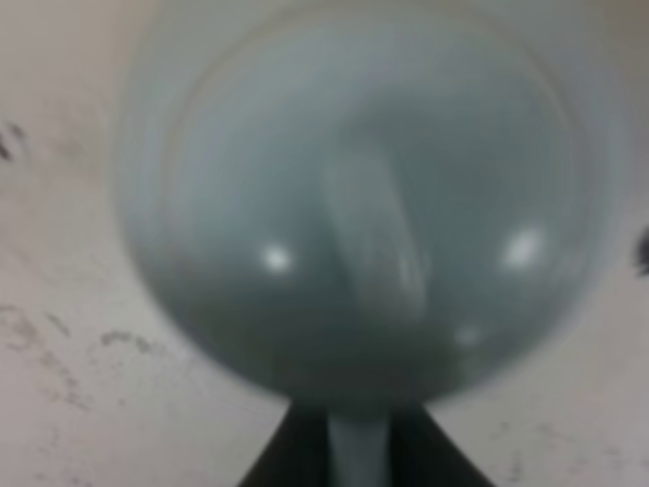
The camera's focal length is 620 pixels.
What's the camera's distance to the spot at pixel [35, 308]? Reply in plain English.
Somewhere near 17.1cm.

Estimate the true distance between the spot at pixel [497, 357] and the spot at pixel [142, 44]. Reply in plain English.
The distance is about 11.8cm.

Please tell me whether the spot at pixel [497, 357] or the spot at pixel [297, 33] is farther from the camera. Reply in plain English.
The spot at pixel [497, 357] is the farther one.

